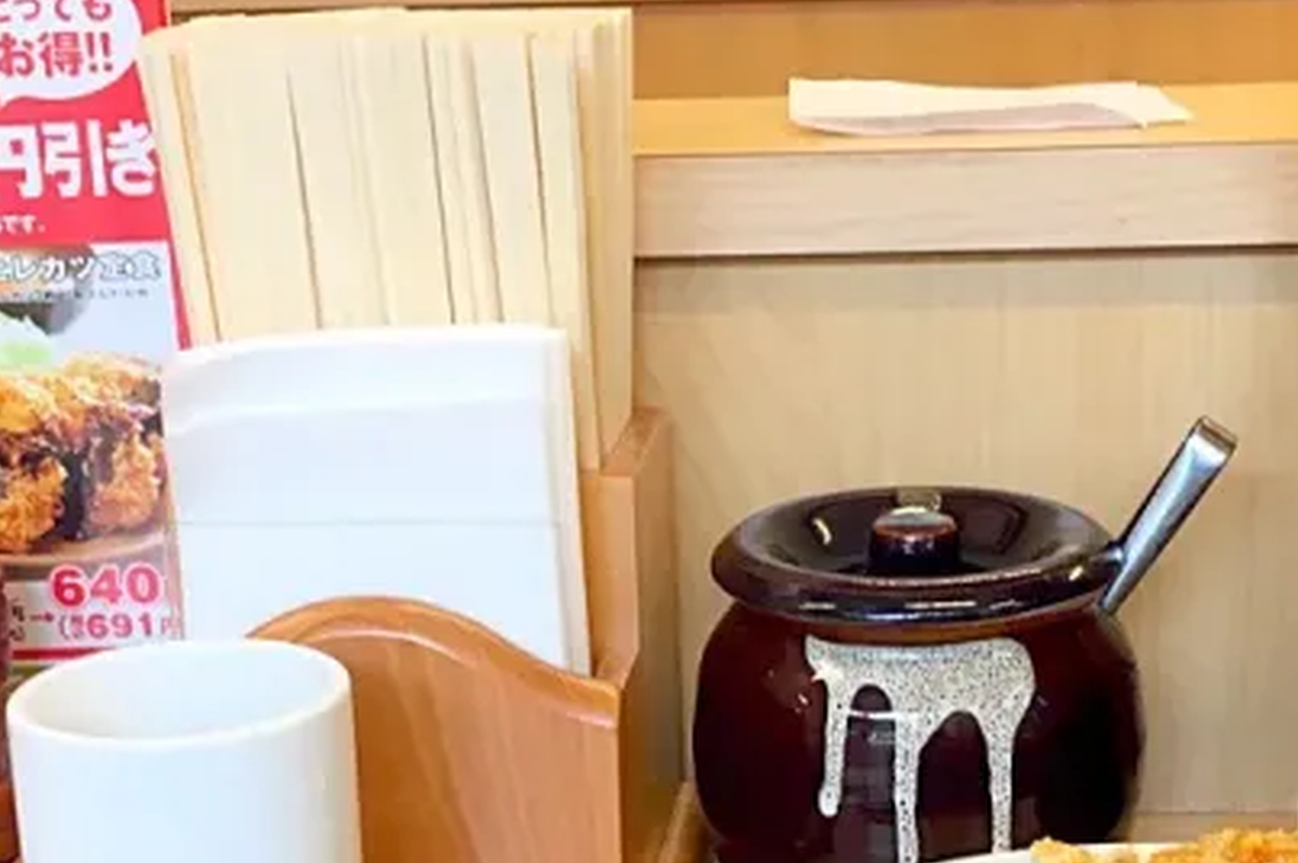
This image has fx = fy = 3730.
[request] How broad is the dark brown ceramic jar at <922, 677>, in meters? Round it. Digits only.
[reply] 0.08
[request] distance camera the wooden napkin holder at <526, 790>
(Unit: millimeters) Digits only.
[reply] 772
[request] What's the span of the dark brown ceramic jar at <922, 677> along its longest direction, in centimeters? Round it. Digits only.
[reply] 13
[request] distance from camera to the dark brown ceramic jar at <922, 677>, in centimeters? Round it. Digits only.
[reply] 76
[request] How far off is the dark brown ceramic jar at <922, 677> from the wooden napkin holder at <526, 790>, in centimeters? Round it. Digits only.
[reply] 9
